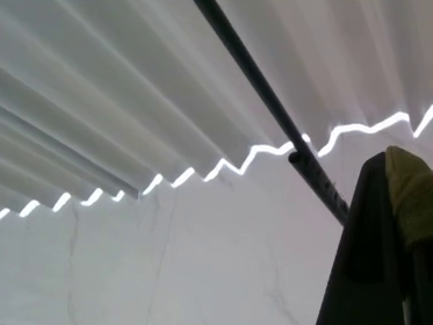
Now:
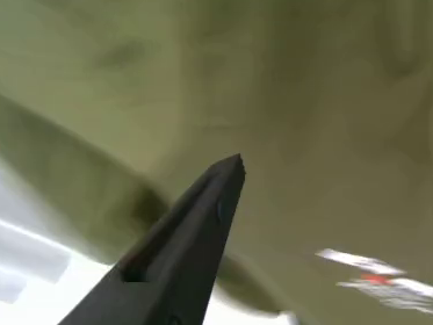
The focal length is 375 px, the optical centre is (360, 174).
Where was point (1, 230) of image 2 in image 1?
[173, 116]
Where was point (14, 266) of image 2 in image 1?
[174, 148]
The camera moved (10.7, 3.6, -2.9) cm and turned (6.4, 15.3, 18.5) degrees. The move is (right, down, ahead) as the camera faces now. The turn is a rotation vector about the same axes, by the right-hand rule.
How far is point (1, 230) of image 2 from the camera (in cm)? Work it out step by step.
Match in image 1: (173, 116)
Lens distortion: too large to triangulate
Estimated depth ≈ 121.6 cm
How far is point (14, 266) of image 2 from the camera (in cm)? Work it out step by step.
Match in image 1: (174, 148)
Lens distortion: too large to triangulate
Estimated depth ≈ 131.6 cm
